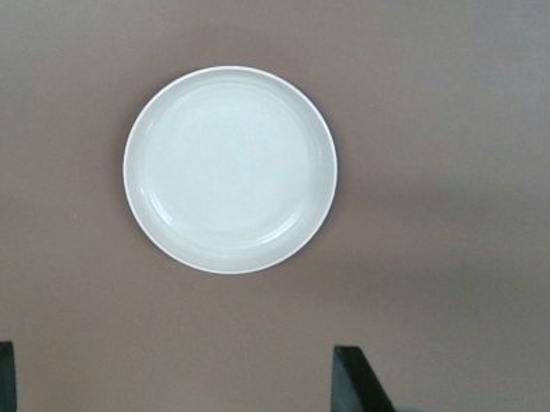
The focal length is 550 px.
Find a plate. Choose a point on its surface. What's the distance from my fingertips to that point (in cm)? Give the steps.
Where the fingertips would meet: pixel (178, 357), depth ≈ 16.4 cm
Plate: pixel (231, 151), depth ≈ 52.3 cm
Forward = object depth - fingertip depth = 52.3 - 16.4 = 35.9 cm
Right of the fingertips ≈ 2.7 cm
Down from the fingertips ≈ -6.8 cm
Straight-line distance = √(forward² + right² + down²) = √(35.9² + 2.7² + (-6.8)²) = 36.6 cm
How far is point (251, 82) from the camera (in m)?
0.501
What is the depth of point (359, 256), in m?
0.544
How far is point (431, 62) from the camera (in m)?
0.503
